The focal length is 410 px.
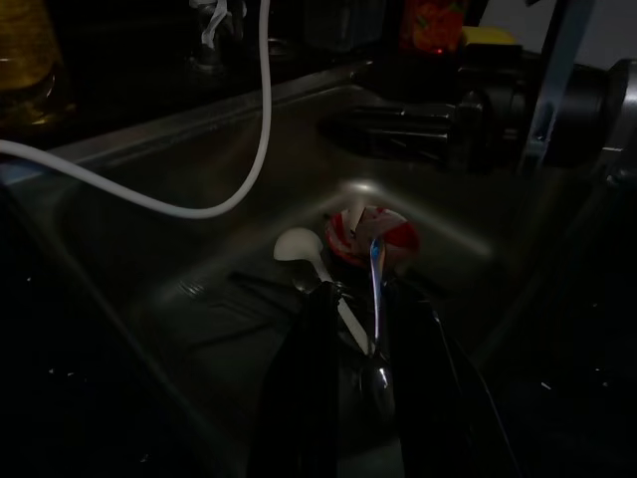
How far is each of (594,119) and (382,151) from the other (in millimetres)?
103

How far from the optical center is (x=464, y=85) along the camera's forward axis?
8.18 inches

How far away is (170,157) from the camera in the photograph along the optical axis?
0.433 m

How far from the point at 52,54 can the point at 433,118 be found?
349 mm

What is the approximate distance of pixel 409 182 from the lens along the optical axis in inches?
25.30

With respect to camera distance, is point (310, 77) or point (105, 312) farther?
point (310, 77)

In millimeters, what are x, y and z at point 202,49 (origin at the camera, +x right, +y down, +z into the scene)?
(-139, -219, 470)

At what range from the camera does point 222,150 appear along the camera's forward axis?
48.1 cm

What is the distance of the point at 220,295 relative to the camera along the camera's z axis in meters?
0.508

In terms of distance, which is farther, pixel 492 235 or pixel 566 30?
pixel 492 235

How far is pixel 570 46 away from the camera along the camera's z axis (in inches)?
6.92

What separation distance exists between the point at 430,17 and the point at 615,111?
1.592 ft

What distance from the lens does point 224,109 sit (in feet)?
1.550

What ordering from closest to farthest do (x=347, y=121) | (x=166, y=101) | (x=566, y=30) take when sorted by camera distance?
(x=566, y=30)
(x=347, y=121)
(x=166, y=101)

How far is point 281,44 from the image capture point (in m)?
0.555

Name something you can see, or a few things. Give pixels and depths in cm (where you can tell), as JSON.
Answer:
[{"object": "white spoon", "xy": [299, 248], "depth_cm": 53.0}, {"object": "metal spoon", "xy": [375, 345]}]

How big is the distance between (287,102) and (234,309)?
0.274m

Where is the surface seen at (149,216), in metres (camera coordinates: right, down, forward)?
(-0.180, -0.021, 0.424)
